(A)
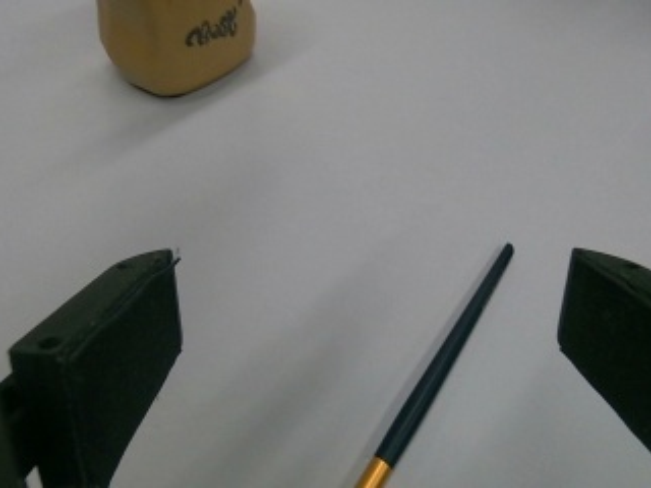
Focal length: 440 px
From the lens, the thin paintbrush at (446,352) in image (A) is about 6.6 inches away.
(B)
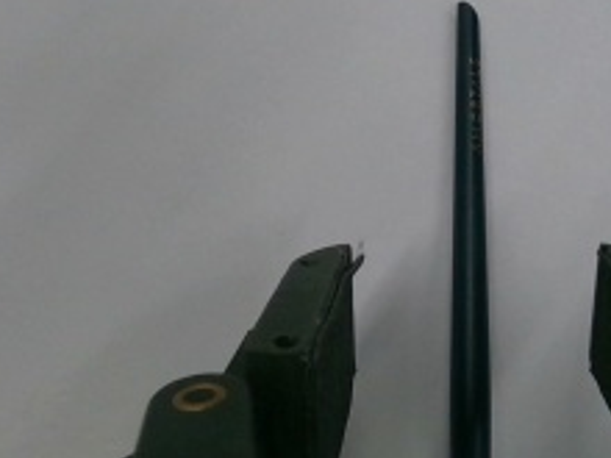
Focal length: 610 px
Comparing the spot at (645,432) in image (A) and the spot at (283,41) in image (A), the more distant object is the spot at (283,41) in image (A).
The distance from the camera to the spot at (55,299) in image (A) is 6.8 inches.
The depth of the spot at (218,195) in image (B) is 5.5 inches.
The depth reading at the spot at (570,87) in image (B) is 5.2 inches.
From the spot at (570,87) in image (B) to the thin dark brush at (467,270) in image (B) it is 2.0 inches.
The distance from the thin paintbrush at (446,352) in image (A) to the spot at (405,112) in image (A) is 5.5 inches.
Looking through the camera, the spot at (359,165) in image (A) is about 8.7 inches away.
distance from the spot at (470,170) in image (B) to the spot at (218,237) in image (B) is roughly 2.2 inches
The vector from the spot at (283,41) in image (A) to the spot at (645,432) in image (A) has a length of 10.7 inches.
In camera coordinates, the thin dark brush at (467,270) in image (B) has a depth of 4.9 inches.
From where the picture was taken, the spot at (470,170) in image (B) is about 5.1 inches away.
